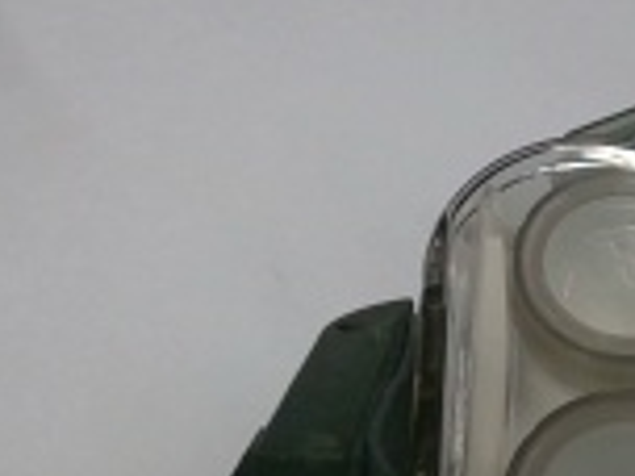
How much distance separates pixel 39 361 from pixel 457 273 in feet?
0.474

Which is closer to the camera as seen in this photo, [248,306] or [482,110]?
[248,306]

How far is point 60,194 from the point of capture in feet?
0.794

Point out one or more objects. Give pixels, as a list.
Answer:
- clear oval case [603,411]

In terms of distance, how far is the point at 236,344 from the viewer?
21.0cm

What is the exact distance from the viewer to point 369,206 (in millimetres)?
234

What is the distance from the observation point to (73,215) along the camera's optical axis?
0.238 meters

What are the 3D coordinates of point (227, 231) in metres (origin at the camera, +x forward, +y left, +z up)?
(0.231, 0.020, 0.001)

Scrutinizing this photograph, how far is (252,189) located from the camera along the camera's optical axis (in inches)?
9.46

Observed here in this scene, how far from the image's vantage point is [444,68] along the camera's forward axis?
26.8 centimetres

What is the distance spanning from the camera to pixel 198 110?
26.0 cm

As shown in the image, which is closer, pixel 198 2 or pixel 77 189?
pixel 77 189

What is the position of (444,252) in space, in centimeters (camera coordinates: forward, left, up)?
(8.9, -1.3, -0.1)

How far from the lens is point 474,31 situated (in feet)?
0.915

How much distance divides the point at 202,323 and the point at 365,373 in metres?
0.135

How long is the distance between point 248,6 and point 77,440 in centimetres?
14.7

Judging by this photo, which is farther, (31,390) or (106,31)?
(106,31)

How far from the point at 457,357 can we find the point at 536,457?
1.3 cm
